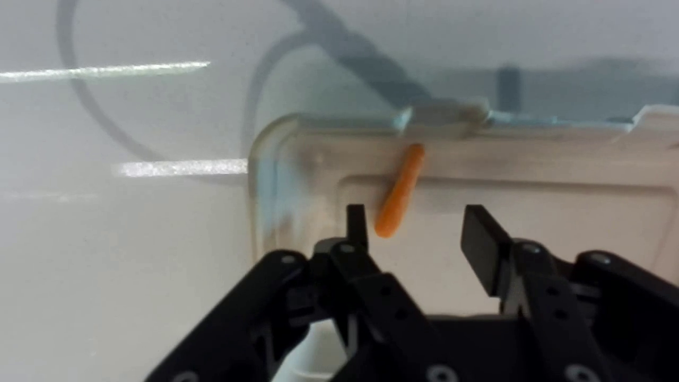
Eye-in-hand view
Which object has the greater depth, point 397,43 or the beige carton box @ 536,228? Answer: beige carton box @ 536,228
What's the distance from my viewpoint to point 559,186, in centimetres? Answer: 17.9
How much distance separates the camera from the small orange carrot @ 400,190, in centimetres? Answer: 17.6
